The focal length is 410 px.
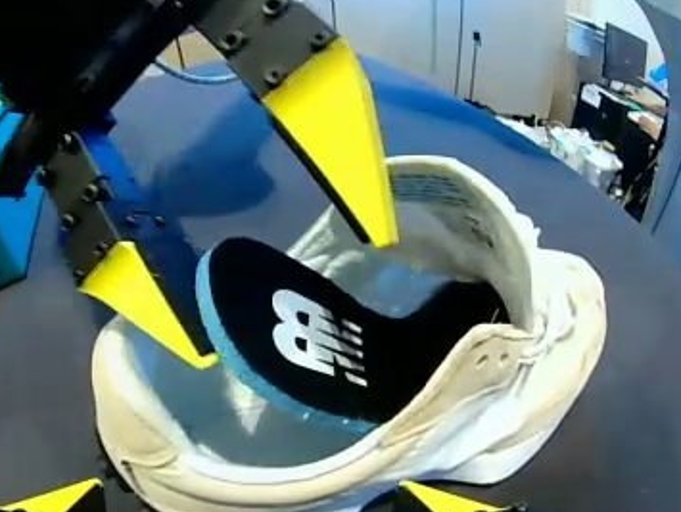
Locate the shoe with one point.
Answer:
[545,315]

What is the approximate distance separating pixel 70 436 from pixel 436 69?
2566 mm

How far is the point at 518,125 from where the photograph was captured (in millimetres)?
2230

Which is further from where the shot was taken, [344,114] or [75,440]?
[75,440]

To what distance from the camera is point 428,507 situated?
3.16 inches

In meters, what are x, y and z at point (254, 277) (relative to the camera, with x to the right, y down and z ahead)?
(-0.022, 0.005, 0.103)

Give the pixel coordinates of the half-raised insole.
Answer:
(315,334)

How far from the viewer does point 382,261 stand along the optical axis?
180 millimetres

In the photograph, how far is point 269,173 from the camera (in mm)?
411

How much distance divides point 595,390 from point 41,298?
43.1cm

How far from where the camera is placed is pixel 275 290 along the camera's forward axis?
108mm

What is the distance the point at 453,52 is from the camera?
2.220 metres

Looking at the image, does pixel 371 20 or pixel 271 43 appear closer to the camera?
pixel 271 43

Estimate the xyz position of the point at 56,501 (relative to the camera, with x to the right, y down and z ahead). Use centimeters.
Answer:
(-6.0, 5.2, 6.0)

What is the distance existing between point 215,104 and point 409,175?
0.565 metres

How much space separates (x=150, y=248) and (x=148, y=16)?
6.5cm

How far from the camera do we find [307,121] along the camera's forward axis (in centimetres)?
8.1

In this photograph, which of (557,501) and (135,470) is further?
(557,501)

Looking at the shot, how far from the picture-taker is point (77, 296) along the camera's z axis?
27.2cm
